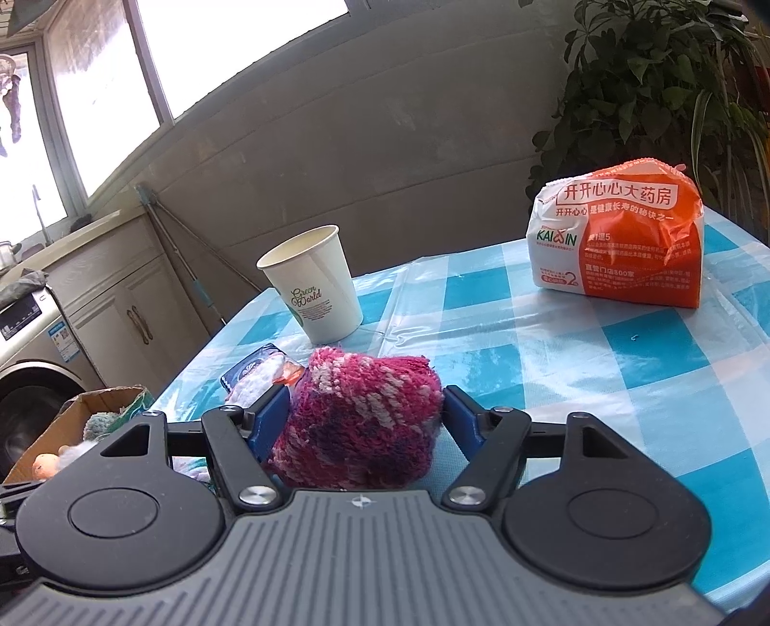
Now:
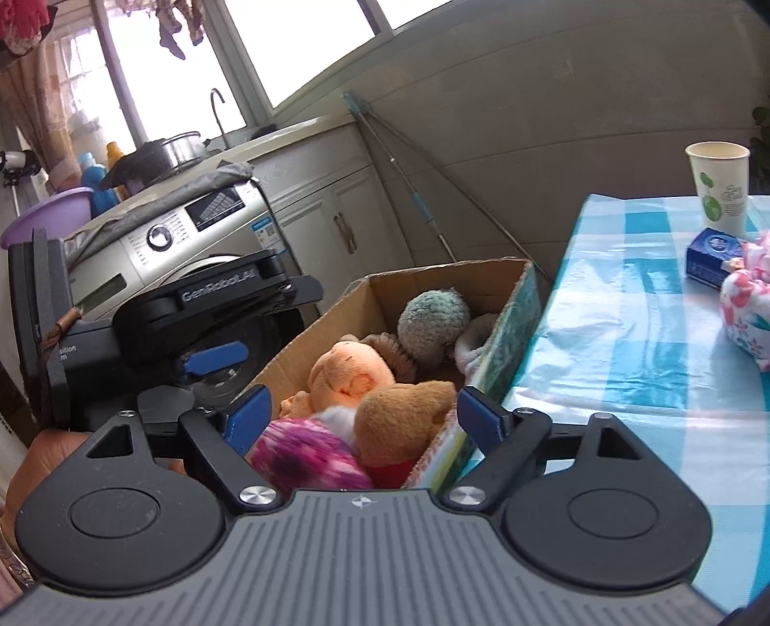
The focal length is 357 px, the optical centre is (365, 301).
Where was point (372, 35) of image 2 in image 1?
[158, 126]
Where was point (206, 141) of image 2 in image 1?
[15, 248]
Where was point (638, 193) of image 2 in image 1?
[403, 251]
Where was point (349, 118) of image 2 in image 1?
[140, 210]
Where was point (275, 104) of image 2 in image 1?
[89, 194]
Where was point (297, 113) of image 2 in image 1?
[106, 203]
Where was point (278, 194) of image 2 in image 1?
[75, 295]
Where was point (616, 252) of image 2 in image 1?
[211, 369]
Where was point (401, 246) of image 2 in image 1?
[199, 330]
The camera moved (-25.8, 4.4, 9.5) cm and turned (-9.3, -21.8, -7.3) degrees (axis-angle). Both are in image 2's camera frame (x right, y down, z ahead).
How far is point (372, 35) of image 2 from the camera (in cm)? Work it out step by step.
Same point in image 1: (158, 126)
Lens distortion: too large to triangulate
Estimated depth ≈ 93.5 cm
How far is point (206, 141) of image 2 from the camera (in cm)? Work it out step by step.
Same point in image 1: (15, 248)
Lens distortion: too large to triangulate
Estimated depth ≈ 91.1 cm
